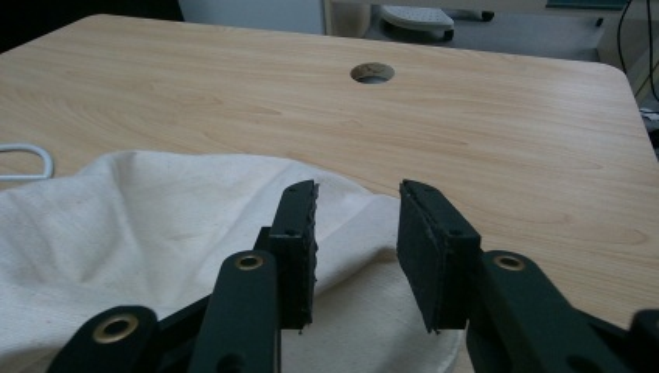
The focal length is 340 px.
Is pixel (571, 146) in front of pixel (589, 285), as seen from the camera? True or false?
False.
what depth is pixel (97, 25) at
Approximately 563 millimeters.
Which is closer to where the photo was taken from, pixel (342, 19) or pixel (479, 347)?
Pixel (479, 347).
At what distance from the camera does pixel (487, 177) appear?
Approximately 257 millimeters.
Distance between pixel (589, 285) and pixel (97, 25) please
Approximately 731 millimeters.
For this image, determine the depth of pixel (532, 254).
Approximately 209 millimeters.
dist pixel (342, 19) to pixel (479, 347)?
Approximately 1684 millimeters.
